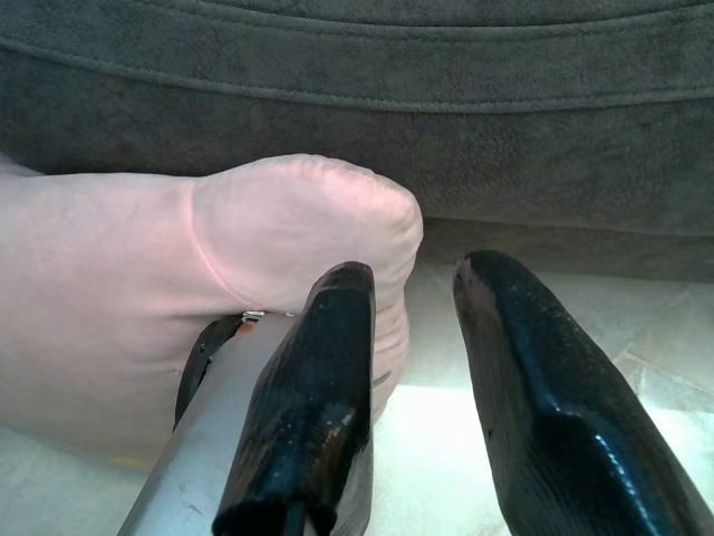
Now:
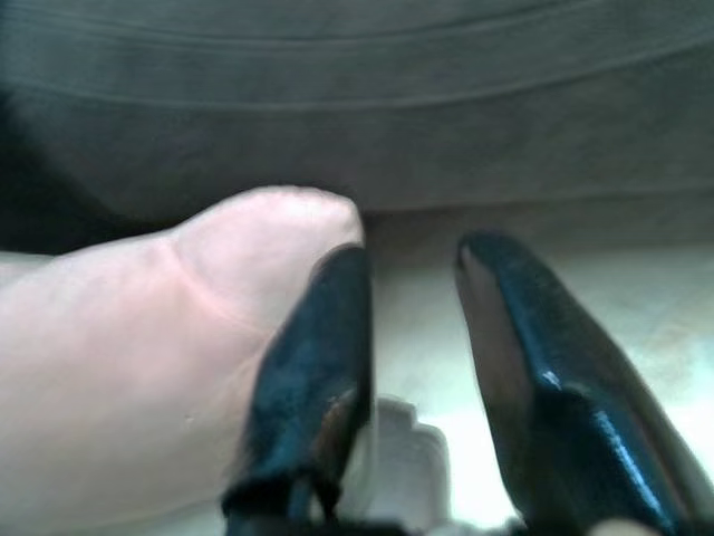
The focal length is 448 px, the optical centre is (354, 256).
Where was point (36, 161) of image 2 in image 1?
out of view
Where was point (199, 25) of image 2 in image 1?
out of view
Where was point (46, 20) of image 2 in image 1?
out of view
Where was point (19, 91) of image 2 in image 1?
out of view
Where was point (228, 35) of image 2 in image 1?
out of view
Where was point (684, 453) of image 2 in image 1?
on the gripper
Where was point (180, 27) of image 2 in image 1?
out of view
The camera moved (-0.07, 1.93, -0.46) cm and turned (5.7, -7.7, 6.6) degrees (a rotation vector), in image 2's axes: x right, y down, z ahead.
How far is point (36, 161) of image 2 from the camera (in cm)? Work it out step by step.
Same point in image 1: out of view, so can't triangulate
Depth by eye ~ 29.0 cm
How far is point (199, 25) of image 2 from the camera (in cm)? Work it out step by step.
Same point in image 1: out of view, so can't triangulate
Depth by eye ~ 22.5 cm
